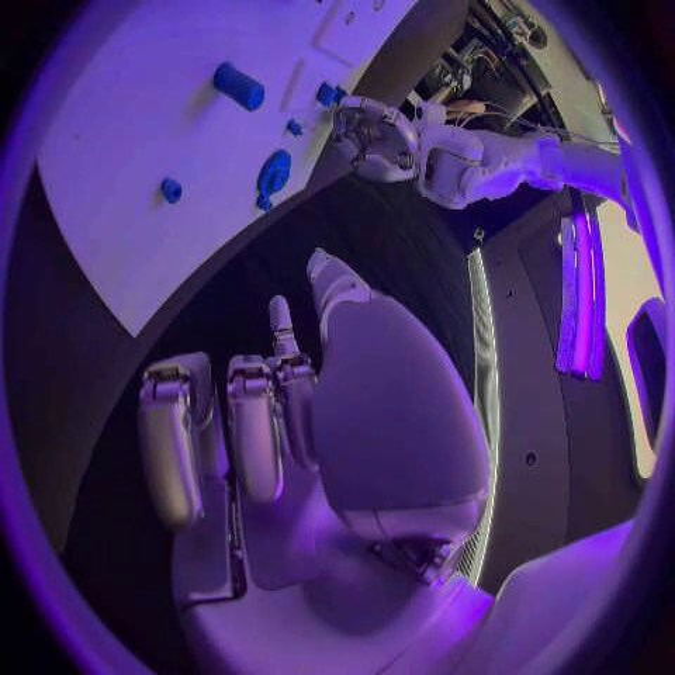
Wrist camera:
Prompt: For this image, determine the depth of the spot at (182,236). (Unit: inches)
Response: 6.2 inches

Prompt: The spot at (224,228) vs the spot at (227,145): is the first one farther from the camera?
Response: Yep

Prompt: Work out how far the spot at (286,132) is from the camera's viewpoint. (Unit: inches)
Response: 7.5 inches

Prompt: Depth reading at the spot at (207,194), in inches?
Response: 6.0 inches

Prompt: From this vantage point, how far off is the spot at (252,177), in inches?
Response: 8.0 inches

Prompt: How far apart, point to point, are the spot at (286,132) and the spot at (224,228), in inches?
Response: 5.2 inches

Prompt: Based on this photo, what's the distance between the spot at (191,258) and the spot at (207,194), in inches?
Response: 3.0 inches

